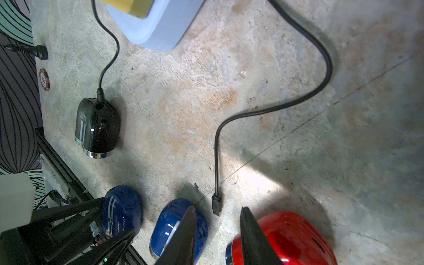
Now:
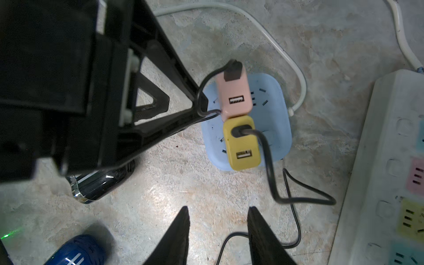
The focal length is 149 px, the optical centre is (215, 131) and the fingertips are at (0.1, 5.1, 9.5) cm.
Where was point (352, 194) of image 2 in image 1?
out of view
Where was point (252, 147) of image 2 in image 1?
out of view
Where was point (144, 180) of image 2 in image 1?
[130, 121]
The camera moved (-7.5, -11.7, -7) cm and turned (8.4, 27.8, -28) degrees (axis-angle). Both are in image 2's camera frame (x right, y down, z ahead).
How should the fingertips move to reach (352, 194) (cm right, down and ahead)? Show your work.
In image 1: out of view, so can't triangulate
Depth by eye ≈ 16.8 cm
Right of the camera ≈ 15.4 cm
Down from the camera ≈ 6.7 cm
Offset = (right, down, depth) - fingertips = (15.4, 6.7, 16.8) - (0.1, 5.1, 9.5) = (15.3, 1.6, 7.3) cm
Between the fingers? no
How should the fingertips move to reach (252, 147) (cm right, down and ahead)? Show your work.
In image 1: out of view, so can't triangulate
Depth by eye ≈ 11.9 cm
Right of the camera = (x - centre x) * depth / focal length = (252 - 215) * 11.9 / 149 = 3.0 cm
Down from the camera = (y - centre y) * depth / focal length = (147 - 131) * 11.9 / 149 = 1.3 cm
Offset = (right, down, depth) - fingertips = (3.0, 1.3, 11.9) - (0.1, 5.1, 9.5) = (2.9, -3.8, 2.4) cm
Between the fingers? no
